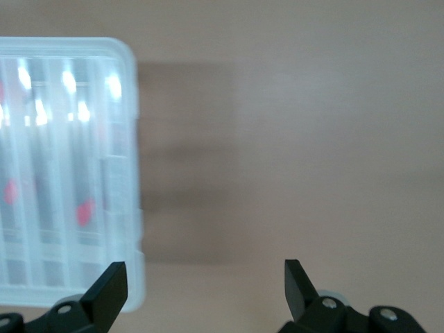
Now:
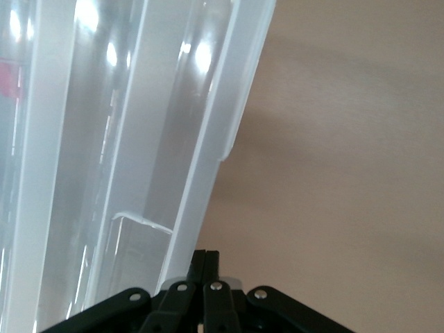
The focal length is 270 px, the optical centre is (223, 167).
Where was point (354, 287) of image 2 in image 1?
[360, 188]
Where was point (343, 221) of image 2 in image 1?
[342, 152]
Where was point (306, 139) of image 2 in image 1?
[307, 112]
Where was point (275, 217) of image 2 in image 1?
[303, 163]
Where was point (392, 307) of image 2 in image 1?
[384, 192]
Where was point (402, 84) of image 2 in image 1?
[346, 68]
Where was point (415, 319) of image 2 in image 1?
[398, 193]
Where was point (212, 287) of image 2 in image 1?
on the gripper
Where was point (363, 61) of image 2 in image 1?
[323, 62]
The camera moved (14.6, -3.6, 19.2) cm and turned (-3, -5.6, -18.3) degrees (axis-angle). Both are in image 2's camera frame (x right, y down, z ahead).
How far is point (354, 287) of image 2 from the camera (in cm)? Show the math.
Same point in image 1: (360, 188)
Lens distortion: small
Corrected for the turn = (360, 188) rotated by (3, 5.6, 18.3) degrees = (381, 223)
Disparity in y = 223 - 287 = -64 px
Pixels from centre = 223 - 167 = 56 px
Depth = (focal length * move down - pixels from centre * move ahead) / disparity = (270 * (-3.6) - 56 * 19.2) / (-64) = (-972 - 1075.2) / (-64) = -2047.2 / (-64) = 32.0 cm
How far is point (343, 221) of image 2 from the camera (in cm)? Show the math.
Same point in image 1: (342, 152)
Lens distortion: small
Corrected for the turn = (342, 152) rotated by (3, 5.6, 18.3) degrees = (376, 181)
Disparity in y = 181 - 221 = -40 px
Pixels from centre = 181 - 167 = 14 px
Depth = (focal length * move down - pixels from centre * move ahead) / disparity = (270 * (-3.6) - 14 * 19.2) / (-40) = (-972 - 268.8) / (-40) = -1240.8 / (-40) = 31.0 cm
